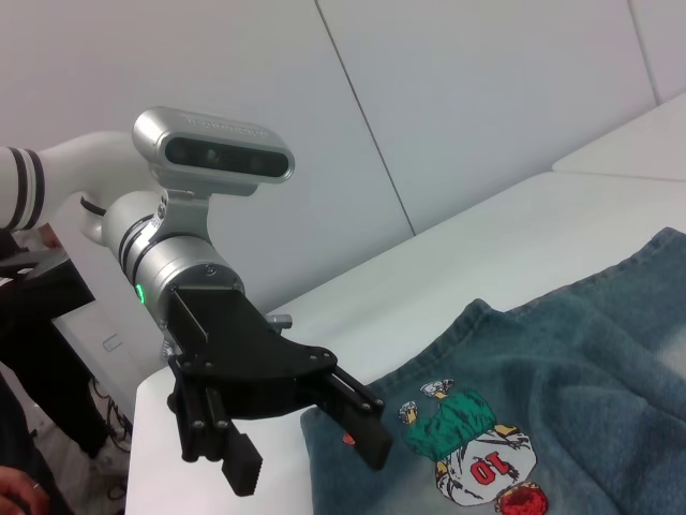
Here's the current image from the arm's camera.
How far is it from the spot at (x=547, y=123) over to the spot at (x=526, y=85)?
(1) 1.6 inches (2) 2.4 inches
2
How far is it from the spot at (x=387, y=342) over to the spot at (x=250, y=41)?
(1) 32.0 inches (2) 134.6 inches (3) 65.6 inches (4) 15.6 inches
4
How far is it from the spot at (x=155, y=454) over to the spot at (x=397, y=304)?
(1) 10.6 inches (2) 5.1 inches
1
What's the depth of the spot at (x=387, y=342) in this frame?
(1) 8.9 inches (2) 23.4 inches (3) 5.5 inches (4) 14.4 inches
2
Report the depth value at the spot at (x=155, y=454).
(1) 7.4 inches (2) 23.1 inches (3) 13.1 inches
2
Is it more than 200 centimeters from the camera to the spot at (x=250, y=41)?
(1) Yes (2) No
2
